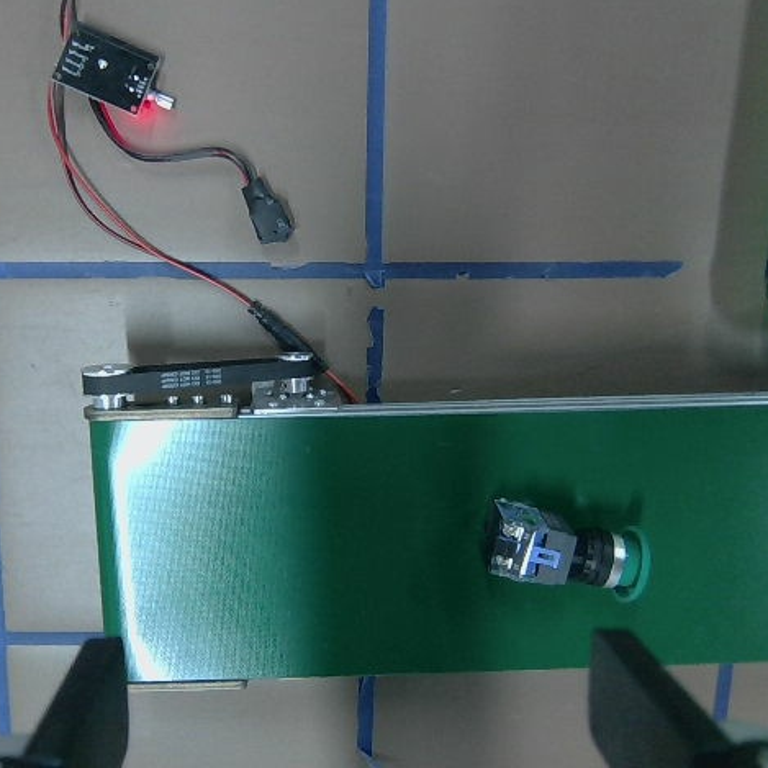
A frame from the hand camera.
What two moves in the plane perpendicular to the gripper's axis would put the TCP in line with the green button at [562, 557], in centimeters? It's 12.5 centimeters right and 6.1 centimeters down.
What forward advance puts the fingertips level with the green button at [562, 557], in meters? About 0.228 meters along the axis.
